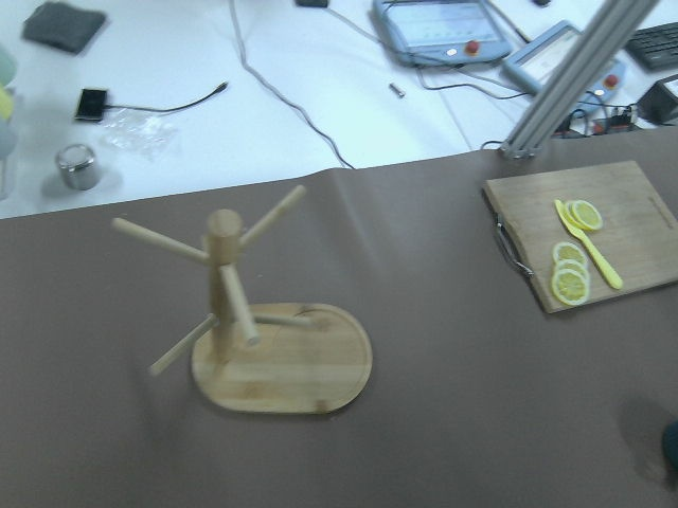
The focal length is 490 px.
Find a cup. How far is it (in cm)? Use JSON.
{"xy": [76, 161], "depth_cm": 76.4}
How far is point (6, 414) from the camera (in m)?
0.52
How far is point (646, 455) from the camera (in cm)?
63.8
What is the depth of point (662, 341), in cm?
73.7
